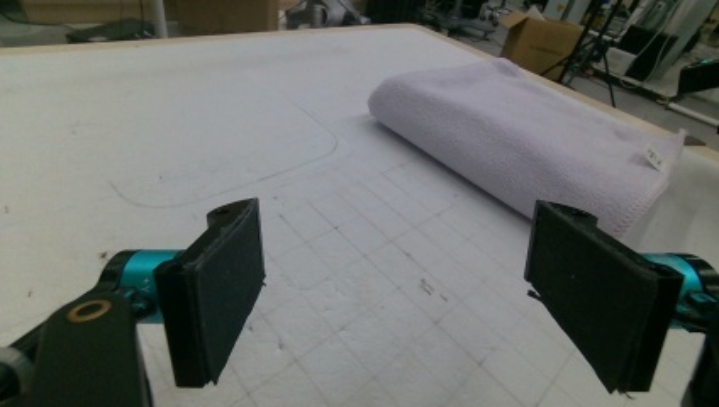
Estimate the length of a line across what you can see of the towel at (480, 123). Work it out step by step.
Real size ≈ 19.3 cm
Edge pixels: (381, 85), (660, 194)
Apparent size = sqrt((660 - 381)^2 + (194 - 85)^2) = 300 px
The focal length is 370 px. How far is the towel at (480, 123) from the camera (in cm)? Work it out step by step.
Distance = focal length * real size / apparent size = 370 * 19.3 / 300 = 23.8 cm
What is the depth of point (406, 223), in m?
0.213
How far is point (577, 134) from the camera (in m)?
0.271
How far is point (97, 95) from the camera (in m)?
0.262
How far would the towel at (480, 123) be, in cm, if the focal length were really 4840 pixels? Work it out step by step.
Distance = focal length * real size / apparent size = 4840 * 19.3 / 300 = 311.4 cm
